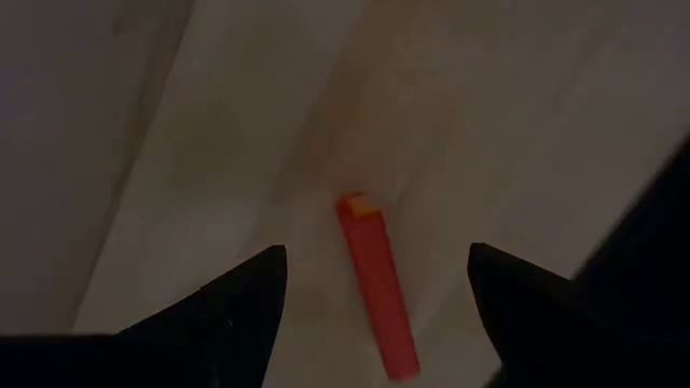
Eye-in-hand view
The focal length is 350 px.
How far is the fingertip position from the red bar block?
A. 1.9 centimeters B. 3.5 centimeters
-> A. 1.9 centimeters
